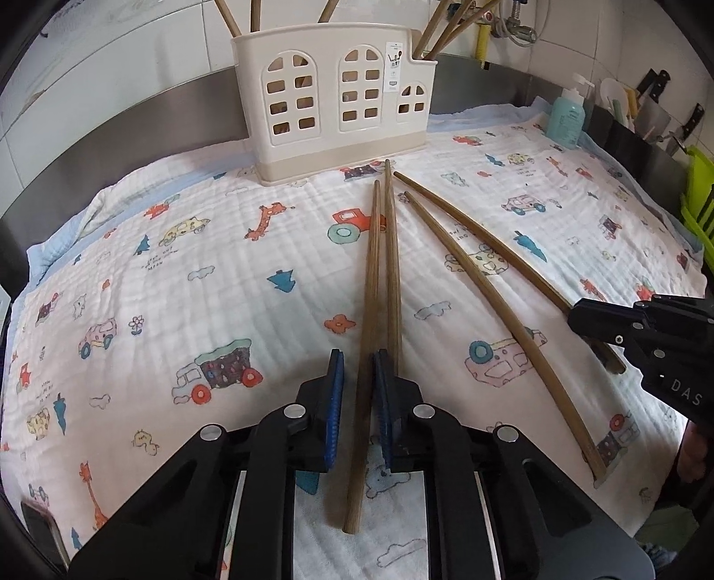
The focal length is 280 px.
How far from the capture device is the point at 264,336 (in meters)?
0.136

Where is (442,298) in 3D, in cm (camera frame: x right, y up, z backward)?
(4.7, -0.6, -15.1)

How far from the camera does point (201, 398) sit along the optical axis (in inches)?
4.44

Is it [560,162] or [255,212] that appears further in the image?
[560,162]

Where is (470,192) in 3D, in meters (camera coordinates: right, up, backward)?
(0.097, 0.084, -0.219)

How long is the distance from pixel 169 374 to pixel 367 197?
18.8 cm

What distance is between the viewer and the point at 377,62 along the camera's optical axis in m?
0.176

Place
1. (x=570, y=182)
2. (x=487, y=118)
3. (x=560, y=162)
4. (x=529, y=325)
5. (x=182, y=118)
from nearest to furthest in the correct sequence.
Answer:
(x=529, y=325) → (x=182, y=118) → (x=570, y=182) → (x=560, y=162) → (x=487, y=118)

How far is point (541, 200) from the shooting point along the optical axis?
8.79 inches

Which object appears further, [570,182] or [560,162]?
[560,162]

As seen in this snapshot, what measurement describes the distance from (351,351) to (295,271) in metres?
0.062

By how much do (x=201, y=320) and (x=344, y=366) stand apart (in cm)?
8.8

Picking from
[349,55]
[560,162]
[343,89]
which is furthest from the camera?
[560,162]

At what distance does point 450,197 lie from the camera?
21.2 centimetres

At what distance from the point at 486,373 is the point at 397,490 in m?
0.070

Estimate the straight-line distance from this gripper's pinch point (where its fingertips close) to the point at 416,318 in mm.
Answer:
38

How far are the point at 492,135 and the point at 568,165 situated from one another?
5.12 inches

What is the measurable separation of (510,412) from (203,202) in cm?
28.2

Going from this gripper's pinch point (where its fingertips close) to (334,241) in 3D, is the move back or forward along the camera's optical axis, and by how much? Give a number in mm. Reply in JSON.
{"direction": "forward", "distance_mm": 49}

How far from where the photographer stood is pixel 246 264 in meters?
0.167

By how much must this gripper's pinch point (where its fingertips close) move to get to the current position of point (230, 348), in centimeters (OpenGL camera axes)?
(-6.8, 0.3, -0.1)

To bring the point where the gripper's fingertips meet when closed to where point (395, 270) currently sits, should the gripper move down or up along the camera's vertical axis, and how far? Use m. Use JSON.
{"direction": "up", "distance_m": 0.046}

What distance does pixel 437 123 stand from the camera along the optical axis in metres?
0.340

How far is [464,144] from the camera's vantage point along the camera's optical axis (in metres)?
0.295

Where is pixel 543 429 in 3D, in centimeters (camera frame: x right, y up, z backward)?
(9.1, -7.0, -10.1)

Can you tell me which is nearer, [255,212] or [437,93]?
[255,212]

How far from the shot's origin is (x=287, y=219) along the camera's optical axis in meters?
0.195
